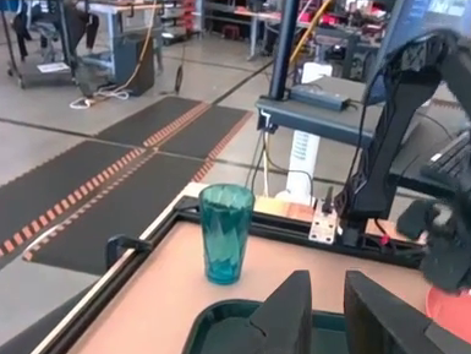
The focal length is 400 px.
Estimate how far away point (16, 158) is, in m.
3.336
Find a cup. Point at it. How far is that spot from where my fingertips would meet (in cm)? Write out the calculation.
Where the fingertips would meet: at (329, 288), depth ≈ 11.0 cm
Cup: at (228, 200), depth ≈ 70.2 cm
Forward = object depth - fingertip depth = 70.2 - 11.0 = 59.2 cm
Right of the fingertips ≈ -12.3 cm
Down from the fingertips ≈ -5.2 cm
Total distance = sqrt(forward^2 + right^2 + down^2) = sqrt(59.2^2 + (-12.3)^2 + (-5.2)^2) = 60.7 cm
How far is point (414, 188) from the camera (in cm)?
127.7
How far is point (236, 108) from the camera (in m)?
5.149
